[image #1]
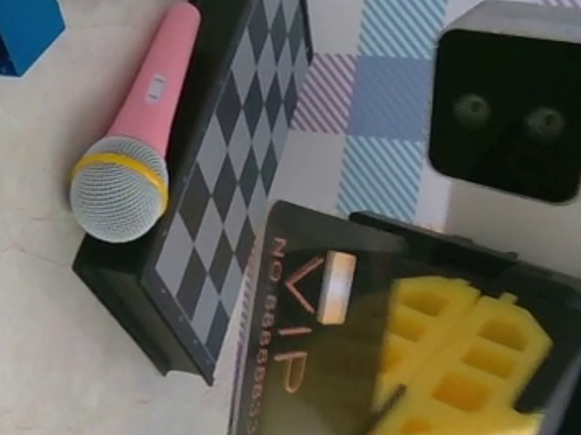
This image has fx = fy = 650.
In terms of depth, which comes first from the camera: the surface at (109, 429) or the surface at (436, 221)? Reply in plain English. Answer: The surface at (109, 429) is closer.
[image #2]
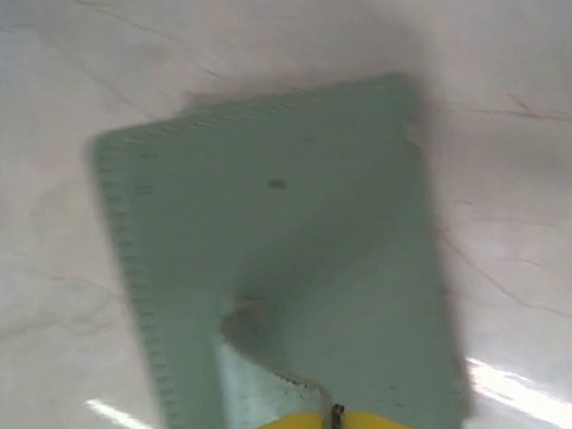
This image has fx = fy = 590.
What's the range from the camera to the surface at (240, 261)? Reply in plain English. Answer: About 0.123 m from the camera.
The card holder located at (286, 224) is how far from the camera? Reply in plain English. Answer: Approximately 0.127 m.
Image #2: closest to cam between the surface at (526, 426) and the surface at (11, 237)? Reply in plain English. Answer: That would be the surface at (526, 426).
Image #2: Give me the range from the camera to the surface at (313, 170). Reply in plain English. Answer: Roughly 0.131 m from the viewpoint.
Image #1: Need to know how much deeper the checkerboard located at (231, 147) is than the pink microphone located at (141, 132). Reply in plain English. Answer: Looks like 0.121 m.
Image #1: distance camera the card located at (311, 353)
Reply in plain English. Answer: Estimated at 0.091 m.
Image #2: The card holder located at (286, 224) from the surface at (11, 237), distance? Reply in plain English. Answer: Just about 0.151 m.
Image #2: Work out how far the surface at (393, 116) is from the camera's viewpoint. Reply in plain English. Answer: Maybe 0.154 m.
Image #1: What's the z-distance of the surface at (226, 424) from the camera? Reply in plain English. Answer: 0.704 m or so.
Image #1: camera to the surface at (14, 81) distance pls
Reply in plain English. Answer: The depth is 0.292 m.
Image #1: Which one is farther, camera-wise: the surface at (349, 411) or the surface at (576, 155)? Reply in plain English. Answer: Farther: the surface at (576, 155)
